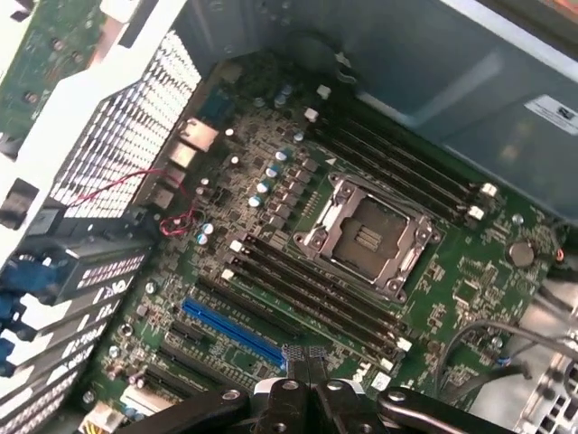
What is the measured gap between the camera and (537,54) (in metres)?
0.138

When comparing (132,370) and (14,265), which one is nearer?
(14,265)

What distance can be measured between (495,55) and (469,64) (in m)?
0.016

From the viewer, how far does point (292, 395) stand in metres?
0.092

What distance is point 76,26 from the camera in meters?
0.248

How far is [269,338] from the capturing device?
0.283m

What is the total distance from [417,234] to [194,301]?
18.3 cm

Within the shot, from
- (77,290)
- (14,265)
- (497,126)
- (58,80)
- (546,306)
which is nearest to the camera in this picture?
(14,265)

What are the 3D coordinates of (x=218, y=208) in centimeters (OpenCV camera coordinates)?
(-5.6, -1.0, 28.3)

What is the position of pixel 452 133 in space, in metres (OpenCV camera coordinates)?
(0.118, -0.063, 0.254)

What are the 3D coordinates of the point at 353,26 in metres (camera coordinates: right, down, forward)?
(0.038, -0.112, 0.204)

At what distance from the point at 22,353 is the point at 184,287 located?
11.9 centimetres

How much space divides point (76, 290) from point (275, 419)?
0.155 meters

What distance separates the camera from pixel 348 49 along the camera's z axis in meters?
0.230

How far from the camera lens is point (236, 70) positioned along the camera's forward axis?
0.851ft

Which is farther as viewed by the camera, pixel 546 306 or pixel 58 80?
pixel 546 306

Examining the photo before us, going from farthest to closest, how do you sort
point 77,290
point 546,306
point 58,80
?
point 546,306
point 58,80
point 77,290

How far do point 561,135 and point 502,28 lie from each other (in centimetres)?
8.8

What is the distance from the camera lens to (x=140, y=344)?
0.926ft

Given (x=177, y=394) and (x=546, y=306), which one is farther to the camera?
(x=546, y=306)

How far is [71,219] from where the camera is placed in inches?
7.34

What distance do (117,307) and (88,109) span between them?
19.2 cm

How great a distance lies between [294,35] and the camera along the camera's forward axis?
0.782 feet
